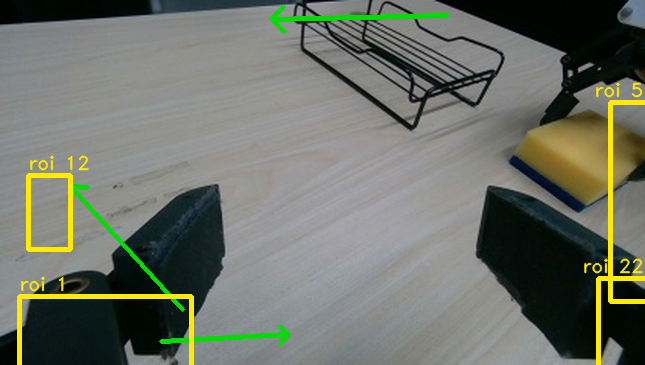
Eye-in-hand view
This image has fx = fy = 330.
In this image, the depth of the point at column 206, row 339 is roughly 16.1 cm.
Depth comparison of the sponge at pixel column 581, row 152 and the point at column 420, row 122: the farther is the point at column 420, row 122.
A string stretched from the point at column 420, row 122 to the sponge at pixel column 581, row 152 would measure 13.4 cm.
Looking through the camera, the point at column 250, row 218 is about 21.8 cm away.
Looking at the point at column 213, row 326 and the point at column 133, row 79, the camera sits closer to the point at column 213, row 326.
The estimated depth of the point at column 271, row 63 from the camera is 38.0 cm.
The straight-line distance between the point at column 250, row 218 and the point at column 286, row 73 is 20.8 cm.
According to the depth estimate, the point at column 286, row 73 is 36.7 cm from the camera.
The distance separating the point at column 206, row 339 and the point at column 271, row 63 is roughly 30.7 cm.
